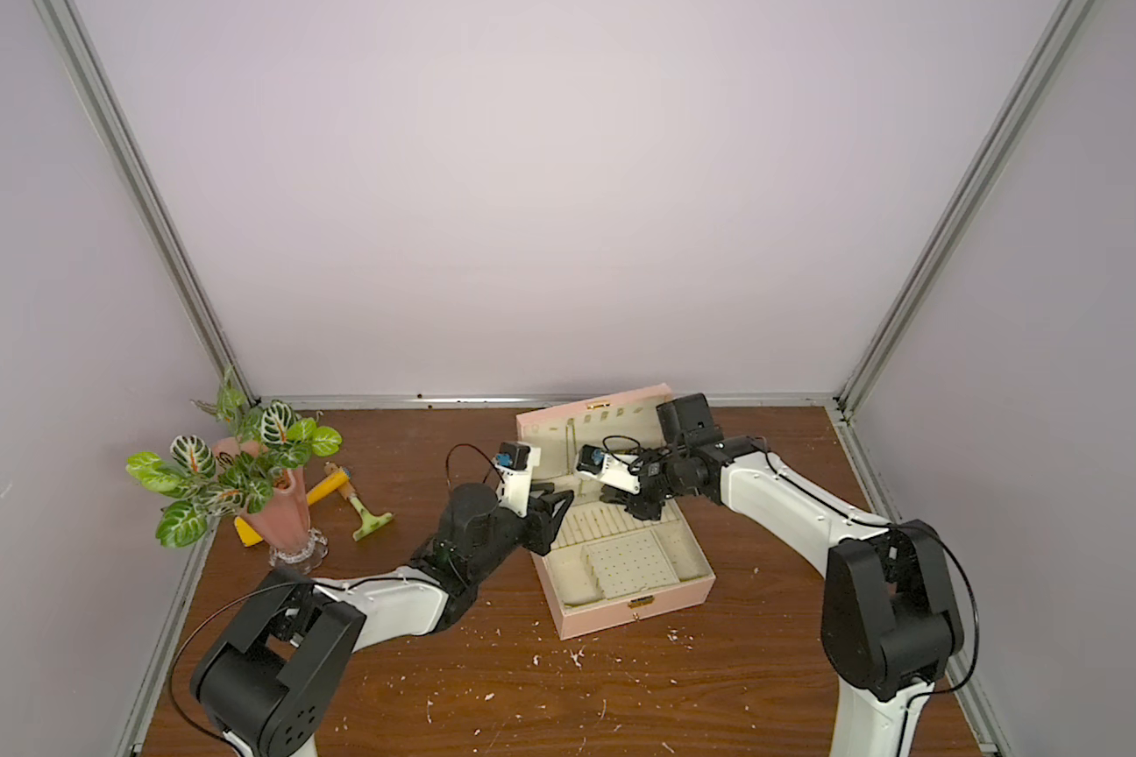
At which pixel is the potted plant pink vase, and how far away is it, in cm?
(252, 467), 87.1 cm
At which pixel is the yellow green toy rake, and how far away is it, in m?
(370, 520), 1.066 m
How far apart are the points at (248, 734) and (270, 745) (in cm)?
2.2
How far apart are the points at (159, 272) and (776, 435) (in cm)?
109.5
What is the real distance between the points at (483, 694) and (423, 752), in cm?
10.7
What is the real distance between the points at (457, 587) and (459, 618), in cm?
4.6
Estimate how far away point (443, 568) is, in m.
0.751
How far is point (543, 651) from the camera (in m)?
0.919
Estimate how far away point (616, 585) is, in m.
0.902
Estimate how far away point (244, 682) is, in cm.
49.3
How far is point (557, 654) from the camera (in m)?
0.914
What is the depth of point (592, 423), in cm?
92.4
